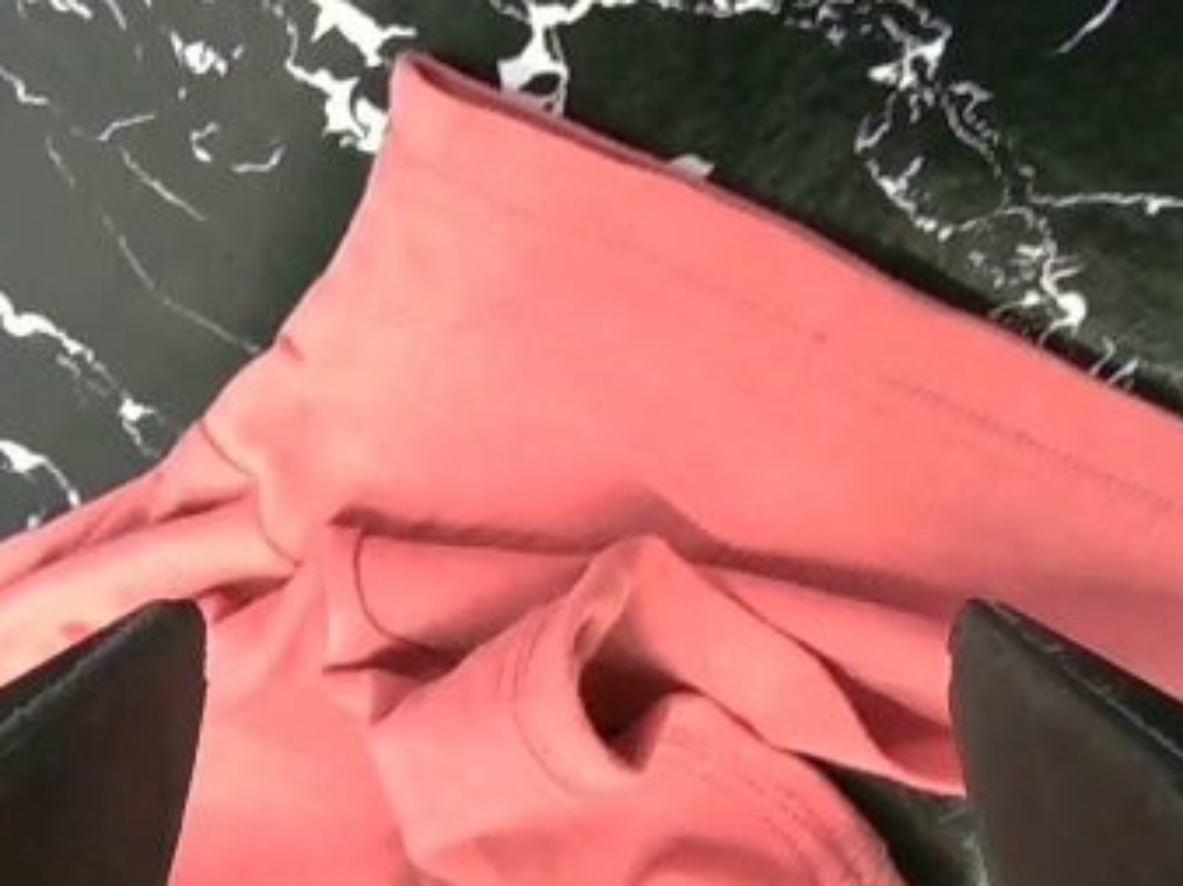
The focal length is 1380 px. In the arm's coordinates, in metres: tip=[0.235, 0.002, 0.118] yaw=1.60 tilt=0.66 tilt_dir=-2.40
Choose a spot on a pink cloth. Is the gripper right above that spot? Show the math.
Pink cloth: at (593, 516)
Where the gripper would land: (856, 366)
Error right in the image ≈ -0.049 m
Error up in the image ≈ -0.038 m
Image right, in the arm's axes = (cos(yaw), sin(yaw)) = (cos(1.60), sin(1.60)) = (-0.029, 1.000)
Image up, in the arm's axes = (-sin(yaw), cos(yaw)) = (-1.000, -0.029)
Move = error right · image right + error up · image up = -0.049 · (-0.029, 1.000) + (-0.038) · (-1.000, -0.029) = (0.039, -0.048) m
New position = tip + move = (0.235, 0.002) + (0.039, -0.048) = (0.274, -0.046) m
Length of the move = √(0.039² + (-0.048)²) = 0.062 m
Lined up (within 0.02 m)? 0.062 ≥ 0.02, so no
